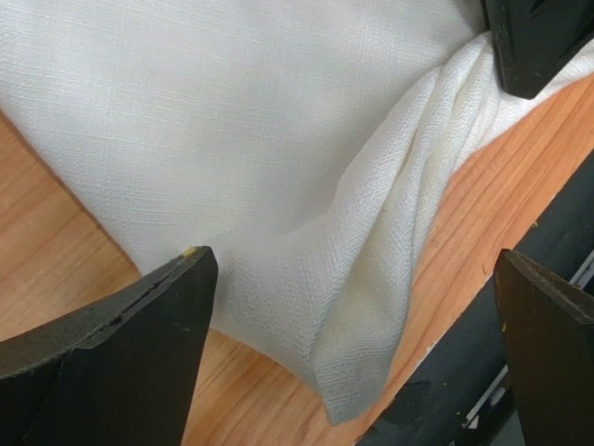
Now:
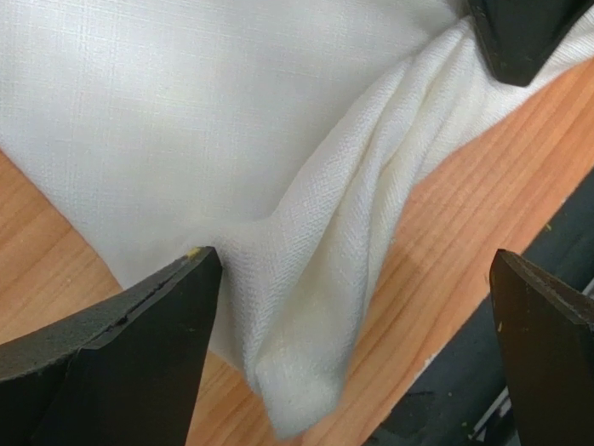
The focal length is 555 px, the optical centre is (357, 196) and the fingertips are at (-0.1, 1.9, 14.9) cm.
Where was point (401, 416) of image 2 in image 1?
[399, 406]
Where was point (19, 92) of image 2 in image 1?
[54, 87]
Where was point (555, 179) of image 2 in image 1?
[545, 176]
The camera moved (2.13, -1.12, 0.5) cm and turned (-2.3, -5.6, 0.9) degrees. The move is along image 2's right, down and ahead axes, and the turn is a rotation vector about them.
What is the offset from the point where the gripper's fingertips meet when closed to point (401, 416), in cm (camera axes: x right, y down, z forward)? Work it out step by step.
Same point in image 1: (399, 406)
Lens distortion: small
Corrected for the turn = (399, 406) rotated by (2.3, 5.6, -0.9) degrees = (456, 382)
Disparity in x = 456 − 401 = 55 px
Pixels from centre = 456 − 357 = 99 px
Depth = (focal length × move right − pixels from centre × move ahead) ÷ disparity = (555 × 2.13 − 99 × 0.5) ÷ 55 = (1182.15 − 49.5) ÷ 55 = 1132.65 ÷ 55 = 20.6 cm
Right of the camera = (x − centre x) × depth ÷ focal length = (401 − 357) × 20.6 ÷ 555 = 1.6 cm
Down from the camera = (y − centre y) × depth ÷ focal length = (416 − 196) × 20.6 ÷ 555 = 8.2 cm
From the fingertips = (right, down, depth) − fingertips = (1.6, 8.2, 20.6) − (-0.1, 1.9, 14.9) = (1.7, 6.3, 5.7) cm
Between the fingers? no
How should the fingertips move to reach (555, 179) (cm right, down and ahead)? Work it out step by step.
Same point in image 1: (545, 176)
Lens distortion: small
Corrected for the turn = (545, 176) rotated by (2.3, 5.6, -0.9) degrees = (608, 149)
Disparity in x = 608 − 555 = 53 px
Pixels from centre = 608 − 357 = 251 px
Depth = (focal length × move right − pixels from centre × move ahead) ÷ disparity = (555 × 2.13 − 251 × 0.5) ÷ 53 = (1182.15 − 125.5) ÷ 53 = 1056.65 ÷ 53 = 19.9 cm
Right of the camera = (x − centre x) × depth ÷ focal length = (555 − 357) × 19.9 ÷ 555 = 7.1 cm
Down from the camera = (y − centre y) × depth ÷ focal length = (179 − 196) × 19.9 ÷ 555 = -0.6 cm
From the fingertips = (right, down, depth) − fingertips = (7.1, -0.6, 19.9) − (-0.1, 1.9, 14.9) = (7.2, -2.5, 5.0) cm
Between the fingers? no
